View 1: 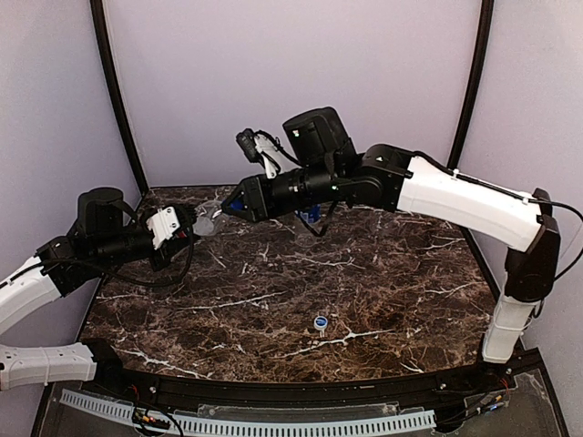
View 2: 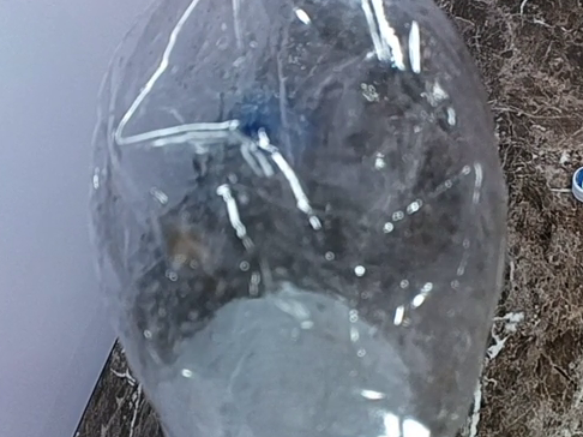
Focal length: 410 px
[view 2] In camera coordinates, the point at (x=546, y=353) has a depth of 264 millimetres.
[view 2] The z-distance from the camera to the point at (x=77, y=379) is 552 millimetres.
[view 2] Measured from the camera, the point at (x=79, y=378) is 555 millimetres away.
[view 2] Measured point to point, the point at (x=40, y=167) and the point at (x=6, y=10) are 238 millimetres apart.
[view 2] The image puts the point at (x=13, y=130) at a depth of 466 millimetres.
